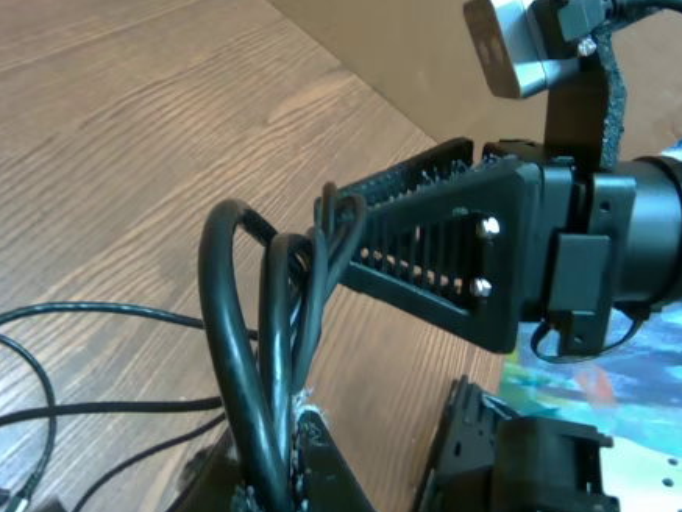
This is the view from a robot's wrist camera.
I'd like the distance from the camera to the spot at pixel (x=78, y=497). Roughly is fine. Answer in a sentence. The spot at pixel (x=78, y=497) has a depth from the camera of 331 mm.
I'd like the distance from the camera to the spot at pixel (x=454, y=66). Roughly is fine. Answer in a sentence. The spot at pixel (x=454, y=66) has a depth from the camera of 785 mm.
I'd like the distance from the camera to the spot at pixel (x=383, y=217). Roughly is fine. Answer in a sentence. The spot at pixel (x=383, y=217) has a depth from the camera of 183 mm.
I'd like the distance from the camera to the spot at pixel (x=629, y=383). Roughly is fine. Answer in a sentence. The spot at pixel (x=629, y=383) has a depth from the camera of 998 mm.
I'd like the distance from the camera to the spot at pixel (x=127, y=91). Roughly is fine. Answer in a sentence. The spot at pixel (x=127, y=91) has a depth from the camera of 555 mm.
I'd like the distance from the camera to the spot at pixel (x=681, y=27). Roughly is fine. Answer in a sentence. The spot at pixel (x=681, y=27) has a depth from the camera of 660 mm.
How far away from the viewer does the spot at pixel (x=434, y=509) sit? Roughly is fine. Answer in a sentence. The picture puts the spot at pixel (x=434, y=509) at a depth of 433 mm.
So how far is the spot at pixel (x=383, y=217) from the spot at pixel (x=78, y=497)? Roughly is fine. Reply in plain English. Straight-line distance, the spot at pixel (x=383, y=217) to the spot at pixel (x=78, y=497): 304 mm.
